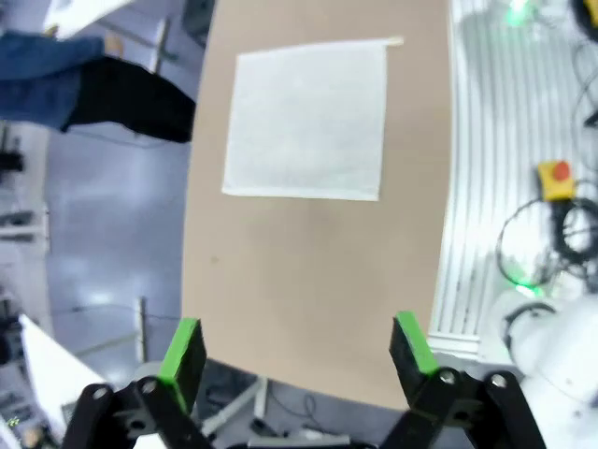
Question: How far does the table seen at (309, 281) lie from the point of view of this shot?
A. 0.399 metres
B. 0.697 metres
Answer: B. 0.697 metres

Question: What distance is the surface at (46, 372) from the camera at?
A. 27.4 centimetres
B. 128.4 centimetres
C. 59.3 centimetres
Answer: B. 128.4 centimetres

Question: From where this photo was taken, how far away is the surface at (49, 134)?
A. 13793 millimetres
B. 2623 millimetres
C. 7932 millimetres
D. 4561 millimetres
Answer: B. 2623 millimetres

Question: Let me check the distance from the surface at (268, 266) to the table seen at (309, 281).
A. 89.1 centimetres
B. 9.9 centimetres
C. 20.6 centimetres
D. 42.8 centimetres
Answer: B. 9.9 centimetres

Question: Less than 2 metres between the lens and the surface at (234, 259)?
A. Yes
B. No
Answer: A. Yes

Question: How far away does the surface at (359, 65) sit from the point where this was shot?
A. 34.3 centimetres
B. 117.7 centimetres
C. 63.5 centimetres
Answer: C. 63.5 centimetres

